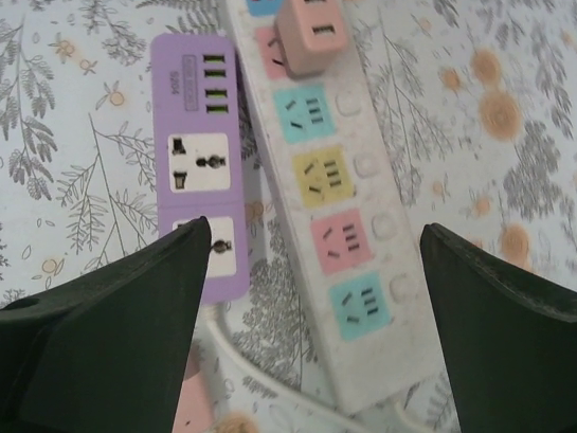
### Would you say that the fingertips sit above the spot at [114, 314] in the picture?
yes

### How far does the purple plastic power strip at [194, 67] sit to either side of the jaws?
left by 0.07 metres

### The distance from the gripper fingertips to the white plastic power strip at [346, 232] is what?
0.12 metres

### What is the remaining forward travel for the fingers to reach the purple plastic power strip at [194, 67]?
0.13 metres

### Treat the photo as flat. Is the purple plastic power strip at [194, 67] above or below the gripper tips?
above

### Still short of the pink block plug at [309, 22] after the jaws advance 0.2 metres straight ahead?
no

